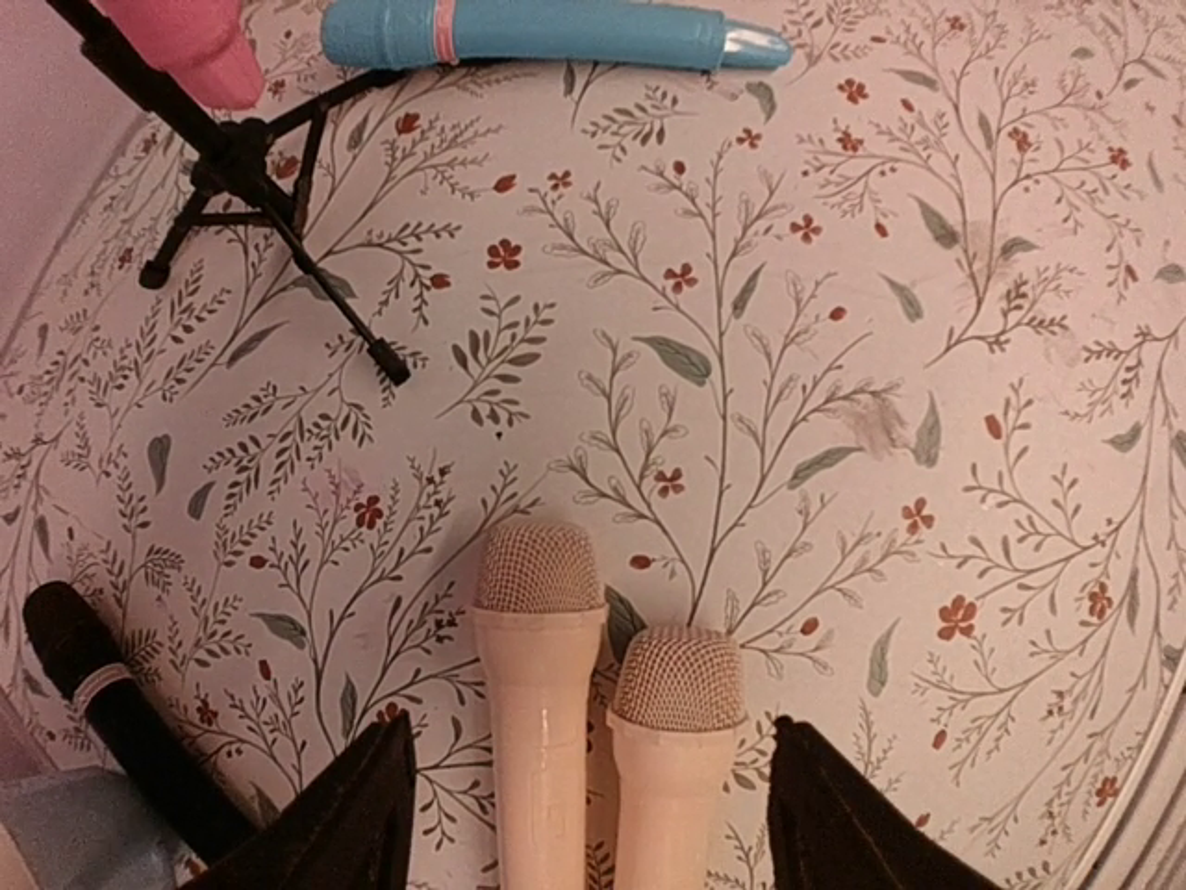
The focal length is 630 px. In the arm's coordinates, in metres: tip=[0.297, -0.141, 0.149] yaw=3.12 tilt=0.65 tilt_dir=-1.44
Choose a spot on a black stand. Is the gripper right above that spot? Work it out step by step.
Black stand: at (232, 149)
Spot straight below the gripper: (627, 658)
Error right in the picture ≈ -0.158 m
Error up in the picture ≈ 0.193 m
Picture right, in the arm's axes = (cos(yaw), sin(yaw)) = (cos(3.12), sin(3.12)) = (-1.000, 0.022)
Picture up, in the arm's axes = (-sin(yaw), cos(yaw)) = (-0.022, -1.000)
Move = error right × picture right + error up × picture up = -0.158 × (-1.000, 0.022) + 0.193 × (-0.022, -1.000) = (0.154, -0.196) m
Goal = tip + move = (0.297, -0.141) + (0.154, -0.196) = (0.451, -0.337) m
Length of the move = √(0.154² + (-0.196)²) = 0.249 m
Lined up (within 0.02 m)? 0.249 ≥ 0.02, so no
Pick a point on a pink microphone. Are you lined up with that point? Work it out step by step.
Pink microphone: at (191, 38)
Spot straight below the gripper: (627, 658)
Error right in the picture ≈ -0.101 m
Error up in the picture ≈ 0.157 m
Picture right, in the arm's axes = (cos(yaw), sin(yaw)) = (cos(3.12), sin(3.12)) = (-1.000, 0.022)
Picture up, in the arm's axes = (-sin(yaw), cos(yaw)) = (-0.022, -1.000)
Move = error right × picture right + error up × picture up = -0.101 × (-1.000, 0.022) + 0.157 × (-0.022, -1.000) = (0.098, -0.159) m
Goal = tip + move = (0.297, -0.141) + (0.098, -0.159) = (0.395, -0.300) m
Length of the move = √(0.098² + (-0.159)²) = 0.187 m
Lined up (within 0.02 m)? 0.187 ≥ 0.02, so no
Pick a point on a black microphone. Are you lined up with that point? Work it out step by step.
Black microphone: at (80, 657)
Spot straight below the gripper: (627, 658)
Error right in the picture ≈ -0.264 m
Error up in the picture ≈ -0.030 m
Picture right, in the arm's axes = (cos(yaw), sin(yaw)) = (cos(3.12), sin(3.12)) = (-1.000, 0.022)
Picture up, in the arm's axes = (-sin(yaw), cos(yaw)) = (-0.022, -1.000)
Move = error right × picture right + error up × picture up = -0.264 × (-1.000, 0.022) + (-0.030) × (-0.022, -1.000) = (0.265, 0.024) m
Goal = tip + move = (0.297, -0.141) + (0.265, 0.024) = (0.562, -0.117) m
Length of the move = √(0.265² + 0.024²) = 0.266 m
Lined up (within 0.02 m)? 0.266 ≥ 0.02, so no
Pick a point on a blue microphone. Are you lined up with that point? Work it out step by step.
Blue microphone: at (397, 36)
Spot straight below the gripper: (627, 658)
Error right in the picture ≈ -0.105 m
Error up in the picture ≈ 0.272 m
Picture right, in the arm's axes = (cos(yaw), sin(yaw)) = (cos(3.12), sin(3.12)) = (-1.000, 0.022)
Picture up, in the arm's axes = (-sin(yaw), cos(yaw)) = (-0.022, -1.000)
Move = error right × picture right + error up × picture up = -0.105 × (-1.000, 0.022) + 0.272 × (-0.022, -1.000) = (0.099, -0.274) m
Goal = tip + move = (0.297, -0.141) + (0.099, -0.274) = (0.396, -0.415) m
Length of the move = √(0.099² + (-0.274)²) = 0.291 m
Lined up (within 0.02 m)? 0.291 ≥ 0.02, so no
